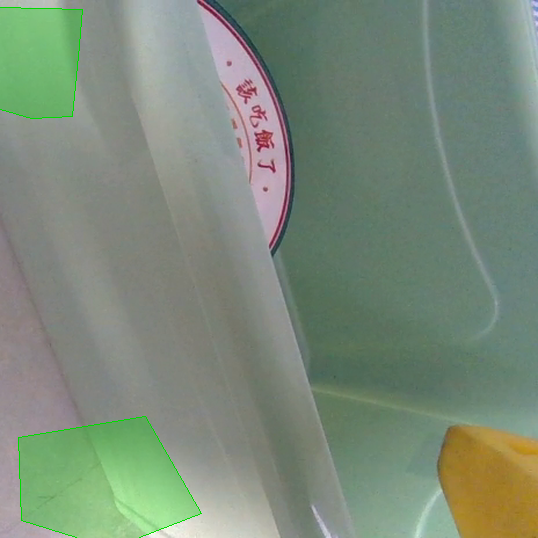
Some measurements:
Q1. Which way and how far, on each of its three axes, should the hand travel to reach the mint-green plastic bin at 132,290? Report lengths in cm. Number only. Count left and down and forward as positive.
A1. (+2.4, -0.7, +5.9)

